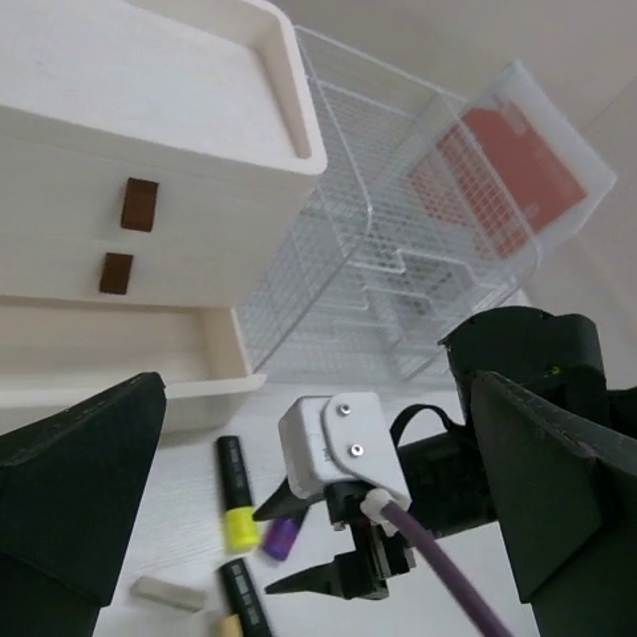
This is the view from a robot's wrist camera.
Question: When packing items in order from the camera's right side to its left side, would the gripper be packed after the purple highlighter at (282, 536)?
Answer: No.

Question: From the camera's view, which side of the gripper is the yellow highlighter at (240, 527) not on, left or right?
Answer: Right.

